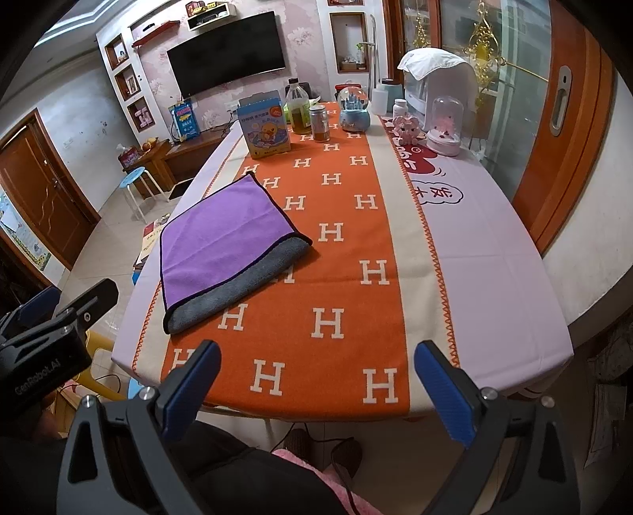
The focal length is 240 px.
Say which is nearer to the lens: pixel (211, 278) or pixel (269, 201).
pixel (211, 278)
Camera-to-pixel (345, 312) range? Answer in m. Digits only.
0.345
What's the camera depth reading for pixel (371, 153)? Answer in m. Digits only.
0.594
How far off is pixel (371, 153) from pixel (269, 201)? Answer in m. Digits only.
0.315
For this image, determine the depth of pixel (408, 281). Answer in m. Digits only.
0.359
For this image, determine the depth of pixel (279, 232). Answer in m. Digits only.
0.451
How far does pixel (243, 244) lie from the point of view of this shot? Answer in m. Digits only.
0.446
